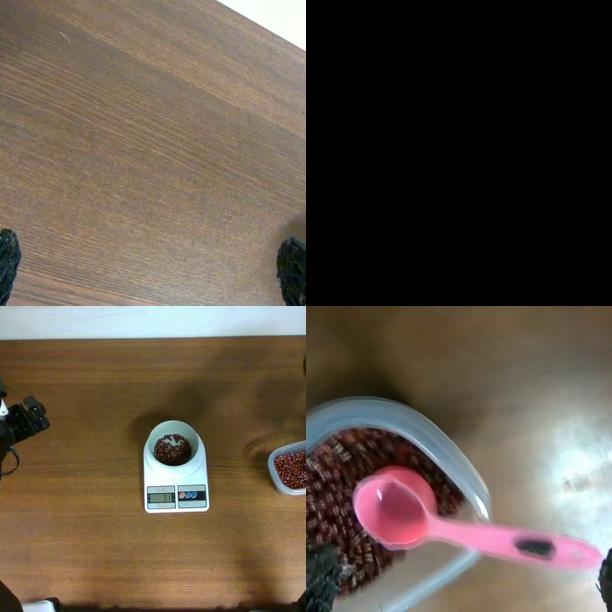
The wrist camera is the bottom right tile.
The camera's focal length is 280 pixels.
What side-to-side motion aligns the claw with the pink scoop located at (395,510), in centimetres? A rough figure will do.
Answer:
5 cm left.
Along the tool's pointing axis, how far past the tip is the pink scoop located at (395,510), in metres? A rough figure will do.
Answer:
Roughly 0.07 m.
